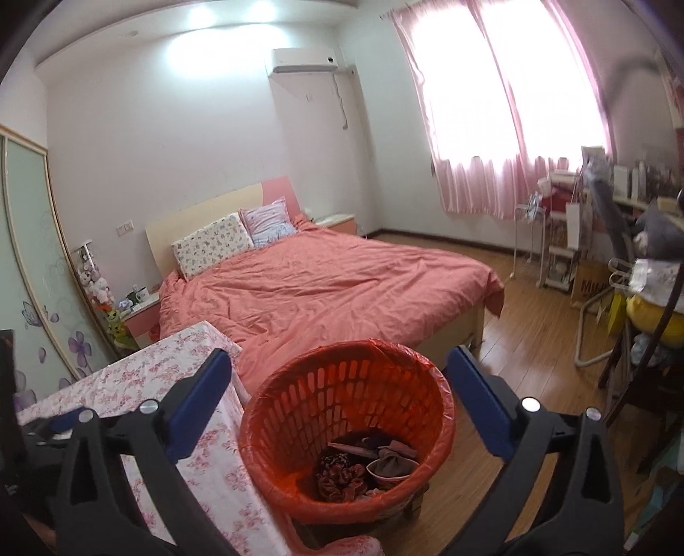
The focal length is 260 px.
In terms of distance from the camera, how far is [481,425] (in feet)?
0.25

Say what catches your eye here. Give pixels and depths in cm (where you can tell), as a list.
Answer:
- trash [364,464]
- orange basket [346,424]: 46.6 cm
- paper cup [387,464]: 34.9 cm
- wooden floor [535,325]: 121.8 cm
- crumpled brownish patterned cloth [340,475]: 38.5 cm
- bed [325,282]: 126.4 cm

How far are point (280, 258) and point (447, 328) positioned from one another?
4.009ft

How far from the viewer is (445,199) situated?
236.6 centimetres

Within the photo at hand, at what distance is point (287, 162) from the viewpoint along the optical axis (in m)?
2.50

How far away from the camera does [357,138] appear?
9.449 ft

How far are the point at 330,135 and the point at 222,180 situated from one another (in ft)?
4.37

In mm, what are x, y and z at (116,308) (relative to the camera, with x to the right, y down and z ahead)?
(-1977, 252, 1689)

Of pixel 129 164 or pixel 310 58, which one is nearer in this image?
pixel 129 164

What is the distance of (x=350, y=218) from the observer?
8.562 ft

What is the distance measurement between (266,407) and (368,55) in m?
3.42

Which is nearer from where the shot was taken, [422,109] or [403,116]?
[422,109]

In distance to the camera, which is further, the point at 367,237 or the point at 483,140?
the point at 367,237

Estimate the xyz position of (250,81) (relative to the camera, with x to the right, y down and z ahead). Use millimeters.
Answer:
(-926, -2052, 2025)

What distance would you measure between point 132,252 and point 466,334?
8.642ft

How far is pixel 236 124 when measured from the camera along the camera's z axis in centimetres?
210.1

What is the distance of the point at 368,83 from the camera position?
8.050 ft

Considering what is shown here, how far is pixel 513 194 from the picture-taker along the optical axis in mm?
1716
